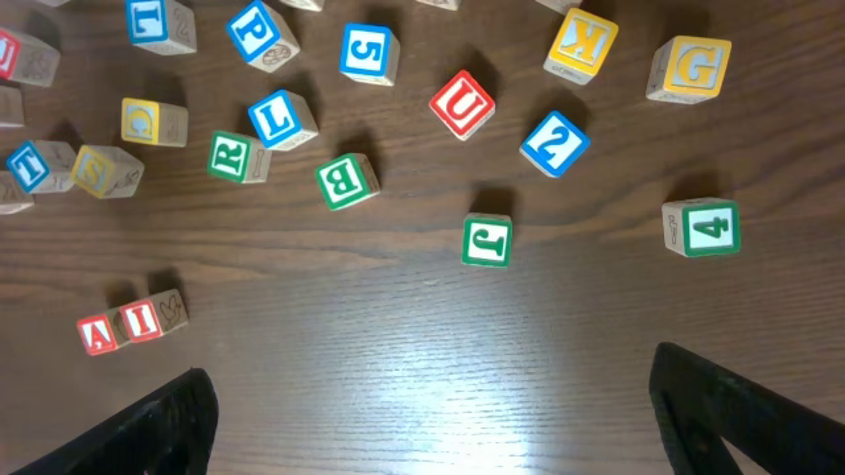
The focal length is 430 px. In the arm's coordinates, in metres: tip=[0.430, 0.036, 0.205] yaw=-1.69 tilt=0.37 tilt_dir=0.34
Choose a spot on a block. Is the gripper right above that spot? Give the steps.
Block: at (703, 232)
Going straight down, the gripper lands at: (468, 262)
Gap right in the picture: about 0.136 m
Gap up in the picture: about 0.021 m
Picture right, in the arm's axes = (cos(yaw), sin(yaw)) = (cos(-1.69), sin(-1.69)) = (-0.119, -0.993)
Picture up, in the arm's axes = (-sin(yaw), cos(yaw)) = (0.993, -0.119)
Move = gap right * picture right + gap up * picture up = 0.136 * (-0.119, -0.993) + 0.021 * (0.993, -0.119) = (0.005, -0.138) m
New position = tip + move = (0.430, 0.036) + (0.005, -0.138) = (0.435, -0.102) m
Distance to move = sqrt(0.005^2 + (-0.138)^2) = 0.138 m
Lined up (within 0.02 m)? 0.138 >= 0.02, so no
